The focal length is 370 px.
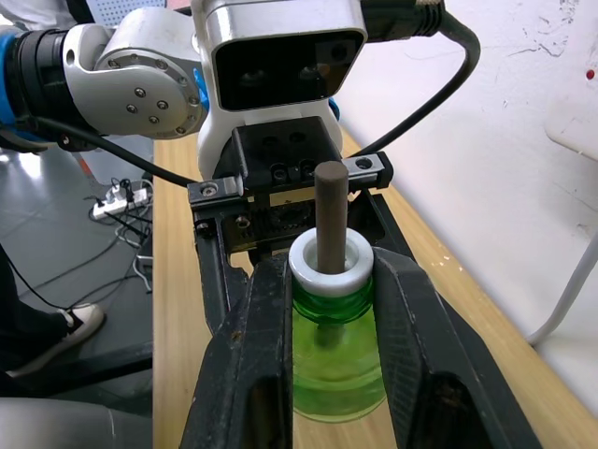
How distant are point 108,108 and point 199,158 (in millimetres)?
87

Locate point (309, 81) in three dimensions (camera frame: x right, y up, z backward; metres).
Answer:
(0.004, 0.051, -0.127)

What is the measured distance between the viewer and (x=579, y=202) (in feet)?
0.859

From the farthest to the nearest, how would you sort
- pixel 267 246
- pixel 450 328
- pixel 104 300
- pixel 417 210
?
pixel 104 300, pixel 417 210, pixel 267 246, pixel 450 328

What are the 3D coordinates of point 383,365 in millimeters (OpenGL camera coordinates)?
(19, -31, -83)

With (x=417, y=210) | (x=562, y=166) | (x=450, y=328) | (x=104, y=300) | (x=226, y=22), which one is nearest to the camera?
(x=450, y=328)

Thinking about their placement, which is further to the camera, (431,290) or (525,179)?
(525,179)

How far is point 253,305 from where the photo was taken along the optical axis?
0.238 ft

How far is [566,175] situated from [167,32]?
28.5cm

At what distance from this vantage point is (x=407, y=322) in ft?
0.222

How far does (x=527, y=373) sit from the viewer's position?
29.8 centimetres

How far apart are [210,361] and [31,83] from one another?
21.4 cm

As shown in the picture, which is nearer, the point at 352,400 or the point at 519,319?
the point at 352,400

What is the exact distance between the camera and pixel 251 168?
138 mm

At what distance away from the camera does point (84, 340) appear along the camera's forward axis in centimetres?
103.6

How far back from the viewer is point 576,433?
0.268 m

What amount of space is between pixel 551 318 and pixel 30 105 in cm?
40.5

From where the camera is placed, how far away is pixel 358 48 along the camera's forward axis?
111 mm

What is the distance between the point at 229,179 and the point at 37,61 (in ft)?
0.468

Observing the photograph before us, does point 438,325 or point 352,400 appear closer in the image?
point 438,325

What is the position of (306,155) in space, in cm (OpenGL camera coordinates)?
(0.3, 2.8, -14.3)

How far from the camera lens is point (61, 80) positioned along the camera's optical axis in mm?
199
